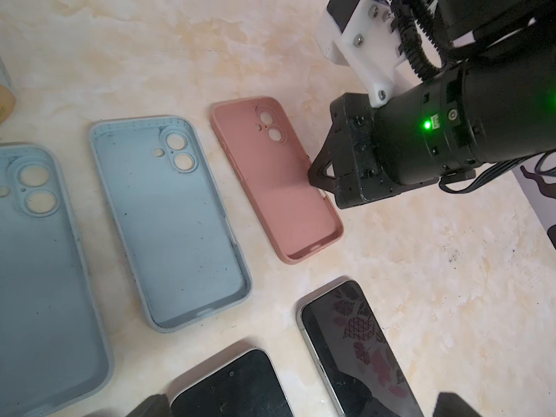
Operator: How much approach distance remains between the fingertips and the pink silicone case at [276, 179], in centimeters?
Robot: 20.9 cm
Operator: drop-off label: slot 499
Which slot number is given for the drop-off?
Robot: Slot 499
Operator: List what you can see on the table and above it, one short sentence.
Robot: Two blue phone cases, a pink phone case, two dark-screened phones and a black robot arm with a gripper.
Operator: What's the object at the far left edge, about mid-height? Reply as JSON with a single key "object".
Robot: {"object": "blue phone case"}
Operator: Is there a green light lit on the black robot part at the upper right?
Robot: Yes, it's lit green.
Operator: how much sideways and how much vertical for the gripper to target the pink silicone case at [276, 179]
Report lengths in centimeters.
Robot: left 2.0 cm / up 1.8 cm
